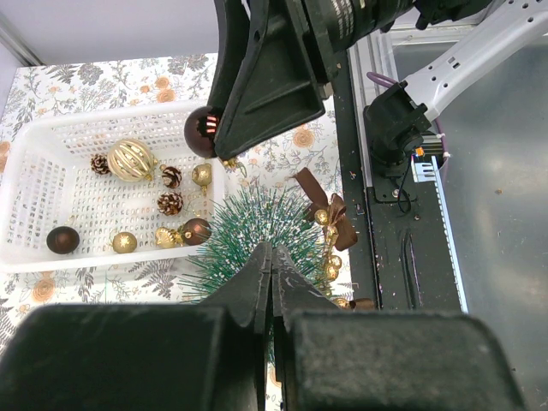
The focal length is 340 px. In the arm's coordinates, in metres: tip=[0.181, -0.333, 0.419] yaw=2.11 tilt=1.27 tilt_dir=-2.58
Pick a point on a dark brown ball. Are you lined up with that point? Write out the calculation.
Dark brown ball: at (194, 231)
Where the gripper would land if it went straight down: (293, 323)
Error right in the picture ≈ -0.153 m
Error up in the picture ≈ 0.134 m
Picture right, in the arm's axes = (cos(yaw), sin(yaw)) = (cos(2.11), sin(2.11)) = (-0.513, 0.858)
Picture up, in the arm's axes = (-sin(yaw), cos(yaw)) = (-0.858, -0.513)
Move = error right * picture right + error up * picture up = -0.153 * (-0.513, 0.858) + 0.134 * (-0.858, -0.513) = (-0.036, -0.200) m
Goal = tip + move = (0.181, -0.333) + (-0.036, -0.200) = (0.145, -0.533) m
Length of the move = sqrt((-0.036)^2 + (-0.200)^2) = 0.203 m
Lined up (within 0.02 m)? 0.203 >= 0.02, so no
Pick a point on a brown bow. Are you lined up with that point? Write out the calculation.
Brown bow: at (347, 239)
Where the gripper would land if it went straight down: (293, 323)
Error right in the picture ≈ 0.059 m
Error up in the picture ≈ 0.059 m
Picture right, in the arm's axes = (cos(yaw), sin(yaw)) = (cos(2.11), sin(2.11)) = (-0.513, 0.858)
Picture up, in the arm's axes = (-sin(yaw), cos(yaw)) = (-0.858, -0.513)
Move = error right * picture right + error up * picture up = 0.059 * (-0.513, 0.858) + 0.059 * (-0.858, -0.513) = (-0.081, 0.020) m
Goal = tip + move = (0.181, -0.333) + (-0.081, 0.020) = (0.100, -0.313) m
Length of the move = sqrt((-0.081)^2 + 0.020^2) = 0.083 m
Lined up (within 0.02 m)? 0.083 >= 0.02, so no
